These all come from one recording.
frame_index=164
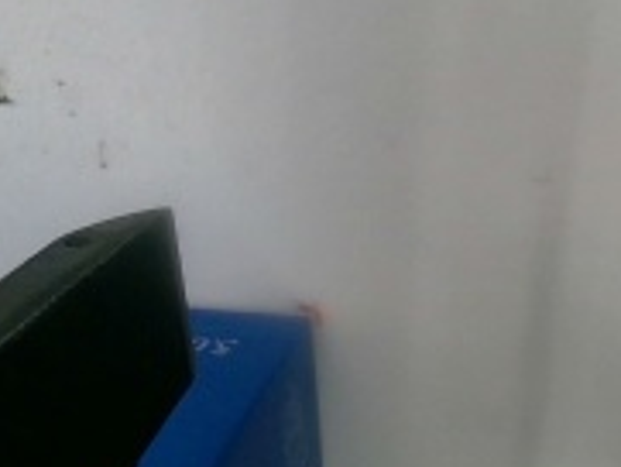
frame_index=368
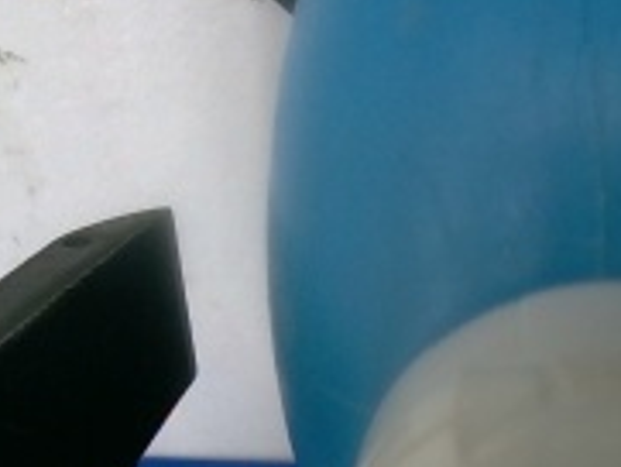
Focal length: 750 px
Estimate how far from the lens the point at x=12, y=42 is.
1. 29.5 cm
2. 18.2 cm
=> 1
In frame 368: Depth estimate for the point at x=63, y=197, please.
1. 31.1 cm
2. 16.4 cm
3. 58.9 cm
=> 1
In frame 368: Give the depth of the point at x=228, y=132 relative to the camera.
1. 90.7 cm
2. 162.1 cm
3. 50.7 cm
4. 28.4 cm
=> 4
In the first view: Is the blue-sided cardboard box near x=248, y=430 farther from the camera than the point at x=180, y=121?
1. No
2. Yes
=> 1
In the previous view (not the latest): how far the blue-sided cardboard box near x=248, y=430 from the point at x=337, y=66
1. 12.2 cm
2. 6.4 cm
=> 1
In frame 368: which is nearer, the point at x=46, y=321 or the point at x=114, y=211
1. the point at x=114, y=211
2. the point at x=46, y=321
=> 2
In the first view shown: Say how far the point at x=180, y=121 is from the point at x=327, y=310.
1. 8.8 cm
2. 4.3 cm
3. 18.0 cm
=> 1
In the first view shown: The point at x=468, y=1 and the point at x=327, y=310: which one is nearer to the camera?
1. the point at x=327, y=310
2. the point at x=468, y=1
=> 2
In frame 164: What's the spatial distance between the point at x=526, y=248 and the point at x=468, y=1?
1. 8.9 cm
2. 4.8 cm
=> 1
